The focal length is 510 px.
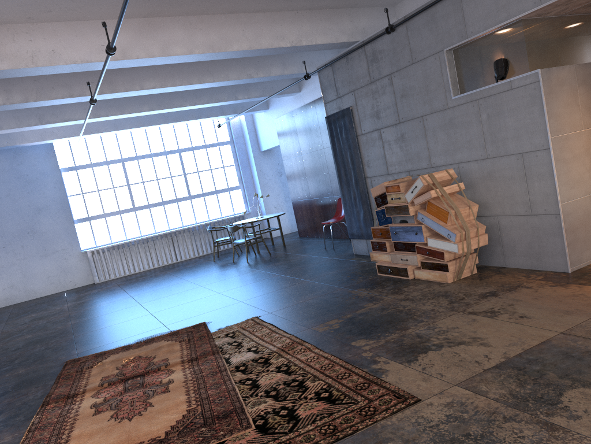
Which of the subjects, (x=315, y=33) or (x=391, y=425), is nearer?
(x=391, y=425)

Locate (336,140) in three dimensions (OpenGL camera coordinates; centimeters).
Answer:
(33, 160, -887)

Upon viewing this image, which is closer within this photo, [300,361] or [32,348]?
[300,361]

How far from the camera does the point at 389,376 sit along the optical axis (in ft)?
12.5

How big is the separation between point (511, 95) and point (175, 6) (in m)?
4.19

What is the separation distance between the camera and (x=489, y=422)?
2.91 meters

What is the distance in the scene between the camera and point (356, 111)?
323 inches

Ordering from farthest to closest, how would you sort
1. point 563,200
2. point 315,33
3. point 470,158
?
point 315,33 → point 470,158 → point 563,200

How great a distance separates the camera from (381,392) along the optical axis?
3536 mm

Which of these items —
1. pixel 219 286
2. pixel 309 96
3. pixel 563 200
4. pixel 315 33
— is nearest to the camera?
pixel 563 200

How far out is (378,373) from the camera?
3.91 m

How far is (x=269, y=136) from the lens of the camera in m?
13.9

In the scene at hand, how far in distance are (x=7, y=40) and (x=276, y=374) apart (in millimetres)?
4947

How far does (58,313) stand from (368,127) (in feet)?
22.1

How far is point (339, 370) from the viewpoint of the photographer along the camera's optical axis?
4055mm

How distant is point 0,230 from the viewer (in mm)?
12157

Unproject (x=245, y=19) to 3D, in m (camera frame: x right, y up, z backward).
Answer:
(-1.01, 3.00, -7.19)

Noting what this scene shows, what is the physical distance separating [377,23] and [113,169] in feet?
27.4

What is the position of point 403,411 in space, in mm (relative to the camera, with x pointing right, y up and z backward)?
(549, -1132, -3241)

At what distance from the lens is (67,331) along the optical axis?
7849mm

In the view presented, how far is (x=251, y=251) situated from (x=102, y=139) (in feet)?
16.2

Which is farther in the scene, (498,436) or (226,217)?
(226,217)

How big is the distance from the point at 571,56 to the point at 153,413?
5587mm
